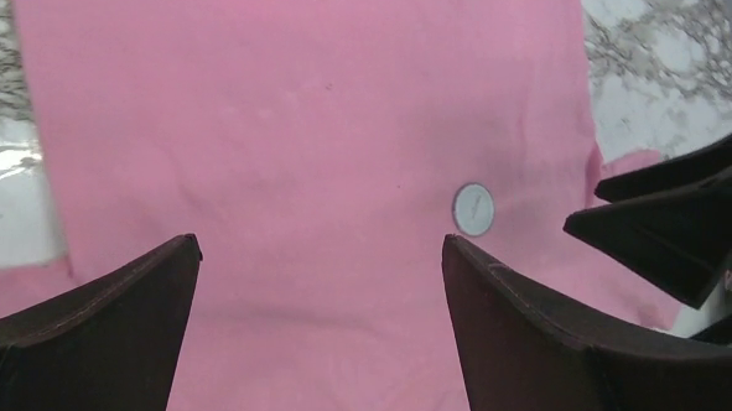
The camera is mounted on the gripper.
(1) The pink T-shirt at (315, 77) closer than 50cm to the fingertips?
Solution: yes
